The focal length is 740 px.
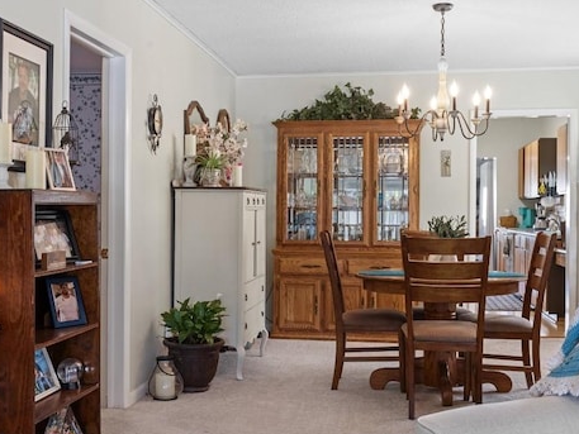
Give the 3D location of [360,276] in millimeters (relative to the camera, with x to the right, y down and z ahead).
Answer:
(455, 383, 4779)

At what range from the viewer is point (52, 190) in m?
2.83

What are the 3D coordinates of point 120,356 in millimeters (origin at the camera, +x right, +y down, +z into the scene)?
(-993, 821, 4339)

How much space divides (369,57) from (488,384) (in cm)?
302

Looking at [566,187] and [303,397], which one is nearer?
[303,397]

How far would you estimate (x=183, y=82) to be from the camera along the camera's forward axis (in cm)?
546

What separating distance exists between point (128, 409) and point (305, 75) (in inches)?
158

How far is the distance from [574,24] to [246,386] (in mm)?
3426

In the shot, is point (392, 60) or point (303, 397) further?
point (392, 60)

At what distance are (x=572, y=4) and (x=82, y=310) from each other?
3587mm

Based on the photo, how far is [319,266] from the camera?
673 centimetres

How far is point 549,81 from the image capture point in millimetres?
6950

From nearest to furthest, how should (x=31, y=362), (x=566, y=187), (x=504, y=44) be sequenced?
(x=31, y=362), (x=504, y=44), (x=566, y=187)

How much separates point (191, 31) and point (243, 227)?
1530 millimetres

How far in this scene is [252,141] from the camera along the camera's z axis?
24.0ft

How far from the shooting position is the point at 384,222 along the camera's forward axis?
6820 mm

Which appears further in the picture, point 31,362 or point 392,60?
point 392,60

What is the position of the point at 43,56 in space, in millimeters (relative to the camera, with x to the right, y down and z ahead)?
(-1094, -716, 3252)

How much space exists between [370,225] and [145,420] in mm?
3284

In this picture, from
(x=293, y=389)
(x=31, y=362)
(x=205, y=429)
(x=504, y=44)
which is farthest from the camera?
(x=504, y=44)

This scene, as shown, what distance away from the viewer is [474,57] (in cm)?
647

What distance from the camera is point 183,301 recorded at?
5168 mm

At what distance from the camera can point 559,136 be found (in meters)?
8.24
